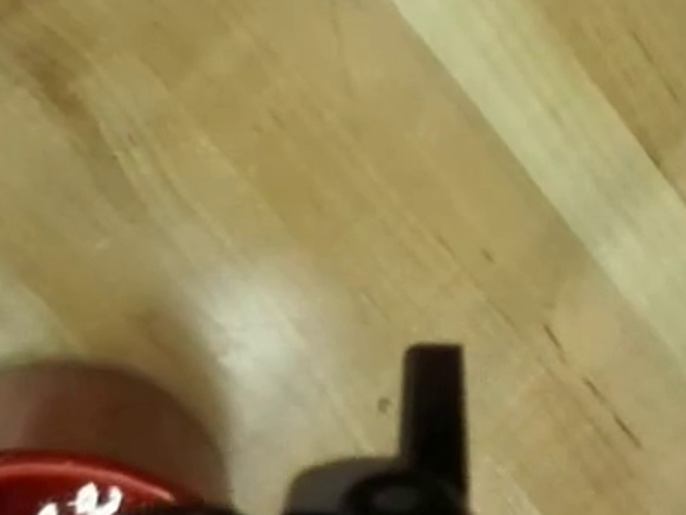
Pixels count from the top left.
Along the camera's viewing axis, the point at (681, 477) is 33 centimeters out.
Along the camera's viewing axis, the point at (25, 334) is 29 centimeters out.
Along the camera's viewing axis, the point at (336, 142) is 30 centimeters out.
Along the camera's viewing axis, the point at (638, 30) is 30 centimeters out.
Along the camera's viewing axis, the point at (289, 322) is 30 centimeters out.
